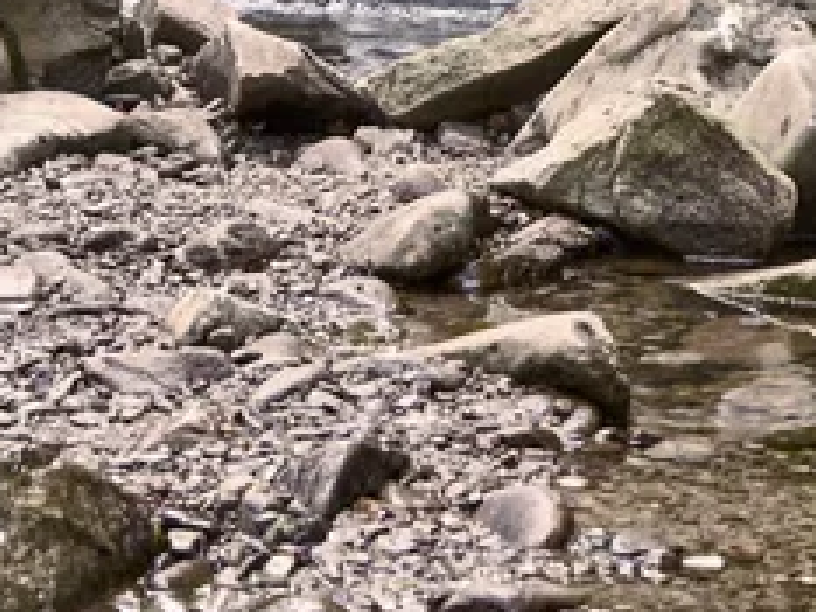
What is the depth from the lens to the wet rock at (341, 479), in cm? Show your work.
Edge pixels: (296, 513), (402, 451)
Actual span parallel to the image plane ~ 19.4 cm
Span in the image = sqrt((402 - 296)**2 + (513 - 451)**2) = 123 px
Focal length ~ 2090 px
Distance from the camera = focal length * actual span / span in the image = 2090 * 19.4 / 123 = 329.6 cm
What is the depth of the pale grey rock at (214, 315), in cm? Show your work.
Edge pixels: (165, 313), (282, 324)
Actual span parallel to the image plane ~ 23.6 cm
Span in the image = sqrt((282 - 165)**2 + (324 - 313)**2) = 118 px
Distance from the camera = focal length * actual span / span in the image = 2090 * 23.6 / 118 = 418.0 cm
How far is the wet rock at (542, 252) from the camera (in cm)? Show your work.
Edge pixels: (476, 285), (592, 225)
Actual span parallel to the image plane ~ 31.1 cm
Span in the image = sqrt((592 - 476)**2 + (285 - 225)**2) = 131 px
Distance from the camera = focal length * actual span / span in the image = 2090 * 31.1 / 131 = 496.2 cm
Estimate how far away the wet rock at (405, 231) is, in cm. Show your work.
Edge pixels: (346, 263), (485, 210)
Actual span parallel to the image plane ~ 35.0 cm
Span in the image = sqrt((485 - 346)**2 + (263 - 210)**2) = 149 px
Distance from the camera = focal length * actual span / span in the image = 2090 * 35.0 / 149 = 490.9 cm
